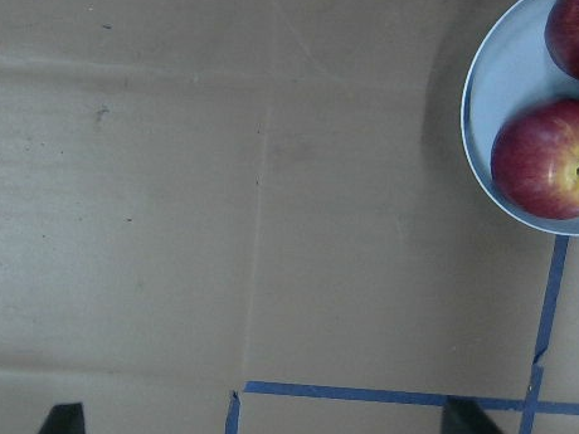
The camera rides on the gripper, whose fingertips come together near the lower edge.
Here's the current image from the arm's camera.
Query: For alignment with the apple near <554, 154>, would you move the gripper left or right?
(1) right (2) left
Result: 1
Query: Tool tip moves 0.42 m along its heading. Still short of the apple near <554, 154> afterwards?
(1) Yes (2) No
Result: 2
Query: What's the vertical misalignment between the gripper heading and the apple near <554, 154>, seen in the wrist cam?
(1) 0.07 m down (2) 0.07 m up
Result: 2
